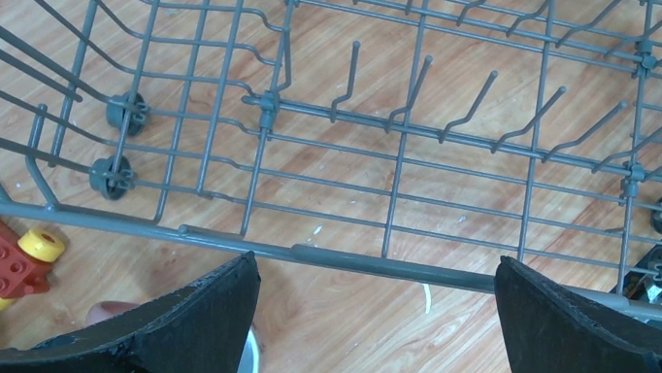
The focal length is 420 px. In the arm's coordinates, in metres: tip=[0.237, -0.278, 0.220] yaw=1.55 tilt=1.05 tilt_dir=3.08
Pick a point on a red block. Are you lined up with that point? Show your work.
Red block: at (11, 273)
Going straight down, the gripper lands at: (358, 274)
Offset right in the picture ~ -0.254 m
Offset up in the picture ~ -0.003 m
Picture right, in the arm's axes = (cos(yaw), sin(yaw)) = (cos(1.55), sin(1.55)) = (0.021, 1.000)
Picture up, in the arm's axes = (-sin(yaw), cos(yaw)) = (-1.000, 0.021)
Move = offset right * picture right + offset up * picture up = -0.254 * (0.021, 1.000) + (-0.003) * (-1.000, 0.021) = (-0.002, -0.254) m
Target = tip + move = (0.237, -0.278) + (-0.002, -0.254) = (0.235, -0.532) m
Distance to move = sqrt((-0.002)**2 + (-0.254)**2) = 0.254 m
Lined up (within 0.02 m)? 0.254 >= 0.02, so no
